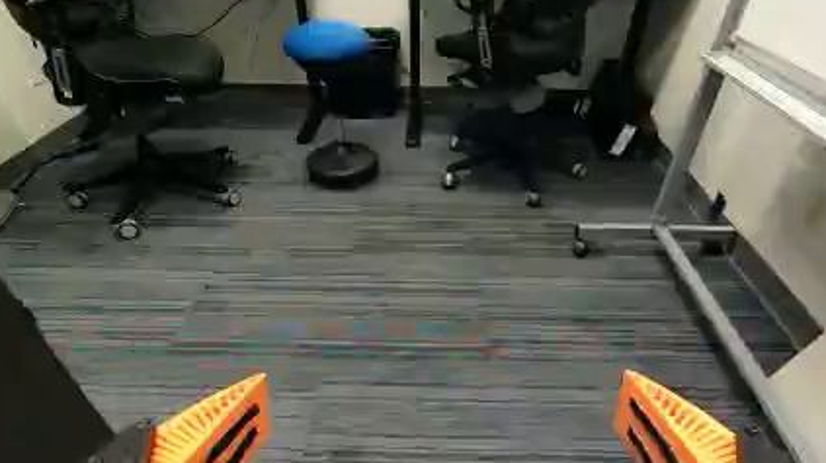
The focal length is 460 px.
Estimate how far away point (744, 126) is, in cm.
156.5
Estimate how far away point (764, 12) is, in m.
1.058
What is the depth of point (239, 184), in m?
1.993
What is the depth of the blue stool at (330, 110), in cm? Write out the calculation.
True size: about 60.6 cm
Edges: (328, 20), (333, 185)
Size in the image = sqrt((333 - 328)^2 + (185 - 20)^2) = 165 px
Depth = focal length * true size / size in the image = 460 * 60.6 / 165 = 168.9 cm
